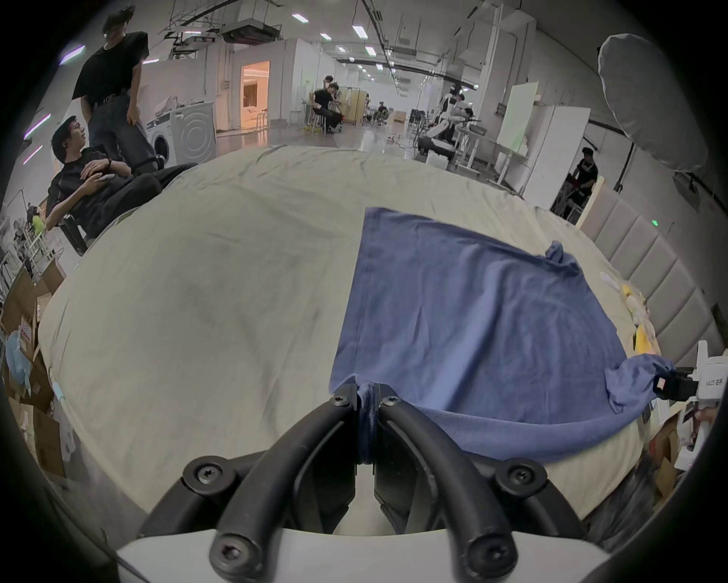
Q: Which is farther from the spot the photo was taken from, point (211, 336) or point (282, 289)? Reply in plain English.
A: Farther: point (282, 289)
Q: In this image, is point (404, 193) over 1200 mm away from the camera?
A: No
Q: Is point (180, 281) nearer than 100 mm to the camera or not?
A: No
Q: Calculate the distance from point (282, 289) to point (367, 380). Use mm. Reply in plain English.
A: It's about 146 mm.
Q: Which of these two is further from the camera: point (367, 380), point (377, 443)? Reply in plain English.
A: Point (367, 380) is farther.
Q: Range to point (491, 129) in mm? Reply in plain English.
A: Depth: 3627 mm.
